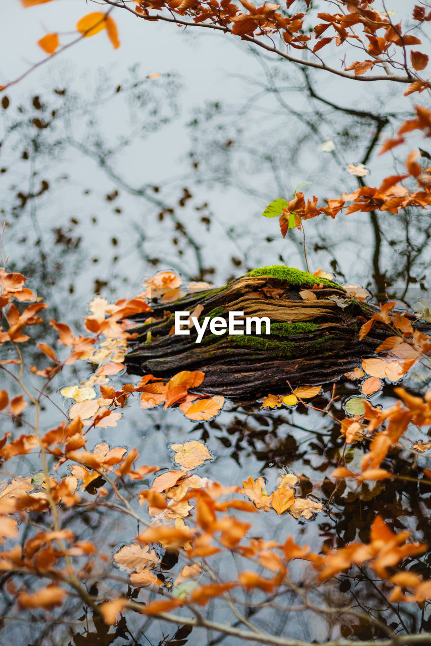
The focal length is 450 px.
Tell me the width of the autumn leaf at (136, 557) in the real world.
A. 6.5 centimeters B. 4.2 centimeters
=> B. 4.2 centimeters
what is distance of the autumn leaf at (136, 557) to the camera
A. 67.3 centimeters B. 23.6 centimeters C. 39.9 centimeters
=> A. 67.3 centimeters
